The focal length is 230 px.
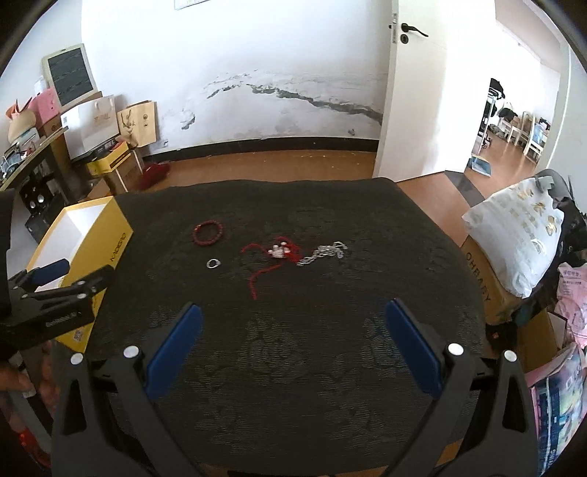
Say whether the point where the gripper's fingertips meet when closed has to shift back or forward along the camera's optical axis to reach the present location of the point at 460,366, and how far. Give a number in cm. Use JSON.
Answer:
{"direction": "back", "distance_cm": 7.5}

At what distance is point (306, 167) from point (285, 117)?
41.3cm

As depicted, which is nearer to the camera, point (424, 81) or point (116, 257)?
point (116, 257)

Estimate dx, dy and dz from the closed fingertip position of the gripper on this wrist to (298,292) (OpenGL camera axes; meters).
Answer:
(0.004, -0.041, -0.202)

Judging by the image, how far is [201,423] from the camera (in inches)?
7.68

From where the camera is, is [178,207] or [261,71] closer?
[178,207]

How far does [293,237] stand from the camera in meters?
0.41

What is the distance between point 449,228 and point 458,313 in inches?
38.98

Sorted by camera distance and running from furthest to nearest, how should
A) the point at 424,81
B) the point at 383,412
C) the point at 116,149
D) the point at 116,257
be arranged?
the point at 116,149 > the point at 424,81 > the point at 116,257 > the point at 383,412

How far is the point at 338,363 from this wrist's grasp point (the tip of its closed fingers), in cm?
18.6

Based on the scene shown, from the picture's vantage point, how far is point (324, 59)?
3.625 feet

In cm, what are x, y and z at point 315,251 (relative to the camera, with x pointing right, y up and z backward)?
(3.6, -1.9, -38.3)

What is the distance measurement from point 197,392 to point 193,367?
0.04 m

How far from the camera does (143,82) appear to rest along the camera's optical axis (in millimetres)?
1069

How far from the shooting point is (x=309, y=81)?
4.031 ft

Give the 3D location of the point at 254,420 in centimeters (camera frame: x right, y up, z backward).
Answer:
(-4.9, -21.8, -20.6)

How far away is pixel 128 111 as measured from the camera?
43.55 inches

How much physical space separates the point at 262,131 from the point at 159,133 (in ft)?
2.81

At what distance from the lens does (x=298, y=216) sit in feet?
1.45

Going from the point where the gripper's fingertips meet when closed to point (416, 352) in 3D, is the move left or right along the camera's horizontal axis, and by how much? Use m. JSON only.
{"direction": "right", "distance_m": 0.049}

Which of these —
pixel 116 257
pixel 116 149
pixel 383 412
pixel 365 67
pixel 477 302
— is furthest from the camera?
pixel 365 67

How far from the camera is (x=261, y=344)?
278 mm

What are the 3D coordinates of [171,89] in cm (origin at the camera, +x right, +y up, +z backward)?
(-89.0, 109.4, -117.7)

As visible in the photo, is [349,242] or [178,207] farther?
[178,207]

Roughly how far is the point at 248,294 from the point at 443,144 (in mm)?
1600

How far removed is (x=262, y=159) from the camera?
59.93 inches

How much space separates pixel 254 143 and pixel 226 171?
332 mm
